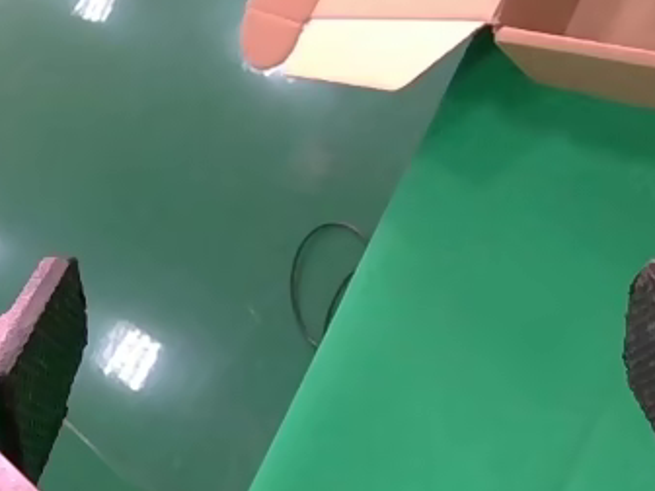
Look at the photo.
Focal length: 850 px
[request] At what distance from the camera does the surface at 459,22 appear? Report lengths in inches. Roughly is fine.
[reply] 18
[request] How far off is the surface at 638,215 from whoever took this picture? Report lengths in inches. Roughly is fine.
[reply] 15
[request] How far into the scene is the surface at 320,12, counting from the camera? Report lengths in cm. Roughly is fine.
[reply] 54
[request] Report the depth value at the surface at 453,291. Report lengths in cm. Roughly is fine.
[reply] 43
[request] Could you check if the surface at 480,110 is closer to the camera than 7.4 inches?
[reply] No
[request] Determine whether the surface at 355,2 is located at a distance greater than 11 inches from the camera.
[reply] Yes
